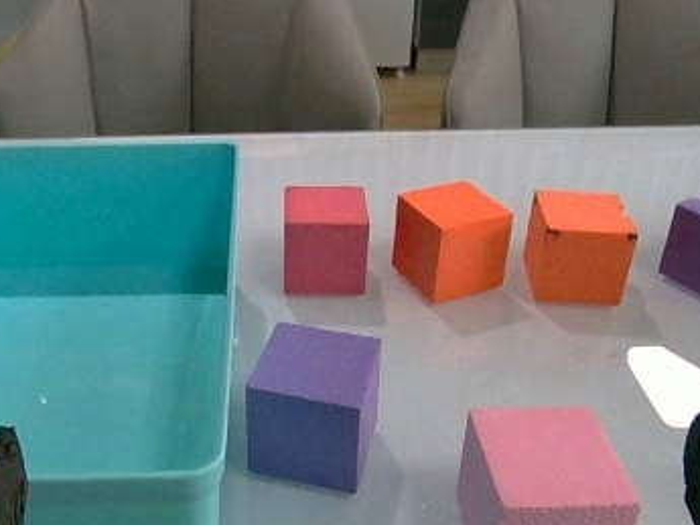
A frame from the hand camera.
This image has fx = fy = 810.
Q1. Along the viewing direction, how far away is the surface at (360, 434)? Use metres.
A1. Somewhere near 0.409 metres.

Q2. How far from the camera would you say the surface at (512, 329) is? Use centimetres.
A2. Close to 57.1 centimetres.

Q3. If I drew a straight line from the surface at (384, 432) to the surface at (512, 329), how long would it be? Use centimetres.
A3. About 14.3 centimetres.

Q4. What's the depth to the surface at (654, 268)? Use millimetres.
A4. Roughly 650 millimetres from the viewpoint.

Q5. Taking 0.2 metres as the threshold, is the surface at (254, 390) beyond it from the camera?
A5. Yep.

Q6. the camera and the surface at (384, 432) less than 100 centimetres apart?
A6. Yep.

